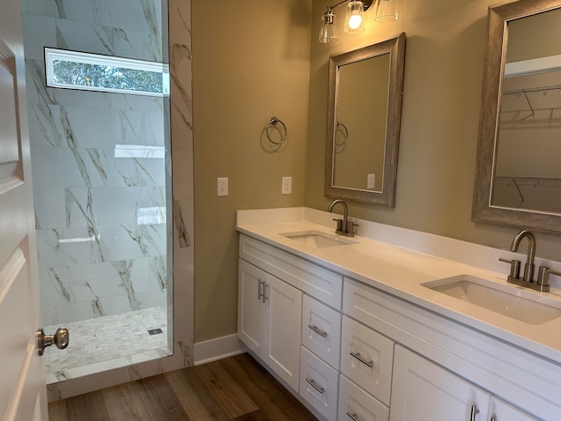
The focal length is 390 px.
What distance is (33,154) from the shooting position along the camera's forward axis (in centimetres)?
281

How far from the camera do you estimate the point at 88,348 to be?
2.65 meters

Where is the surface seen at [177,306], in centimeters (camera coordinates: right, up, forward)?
(-62, -58, 236)

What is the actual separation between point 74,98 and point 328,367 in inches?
102

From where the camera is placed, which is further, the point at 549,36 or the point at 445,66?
the point at 445,66

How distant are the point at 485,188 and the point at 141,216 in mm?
2621

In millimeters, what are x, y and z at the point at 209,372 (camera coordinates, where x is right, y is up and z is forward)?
(-432, -985, 2370)

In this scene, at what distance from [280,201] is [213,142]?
1.98 ft

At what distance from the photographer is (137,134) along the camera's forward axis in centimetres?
319

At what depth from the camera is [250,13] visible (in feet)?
7.70

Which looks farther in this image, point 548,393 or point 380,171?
point 380,171

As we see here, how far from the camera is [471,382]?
1.18 metres

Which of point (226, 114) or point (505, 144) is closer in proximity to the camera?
point (505, 144)

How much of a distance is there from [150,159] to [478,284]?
2637 mm

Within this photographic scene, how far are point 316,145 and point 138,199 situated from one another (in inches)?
63.3

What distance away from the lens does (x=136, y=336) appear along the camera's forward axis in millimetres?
2841

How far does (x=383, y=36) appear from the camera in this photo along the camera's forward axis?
6.71 feet

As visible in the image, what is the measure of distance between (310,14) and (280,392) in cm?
233

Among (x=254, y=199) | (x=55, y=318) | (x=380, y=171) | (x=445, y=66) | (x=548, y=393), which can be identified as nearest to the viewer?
(x=548, y=393)

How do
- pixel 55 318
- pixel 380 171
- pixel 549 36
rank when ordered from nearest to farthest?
1. pixel 549 36
2. pixel 380 171
3. pixel 55 318

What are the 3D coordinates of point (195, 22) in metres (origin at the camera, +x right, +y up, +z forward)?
(-0.48, 1.05, 2.18)

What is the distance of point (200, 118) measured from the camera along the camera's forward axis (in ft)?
7.45

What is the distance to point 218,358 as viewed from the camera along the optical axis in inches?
99.4
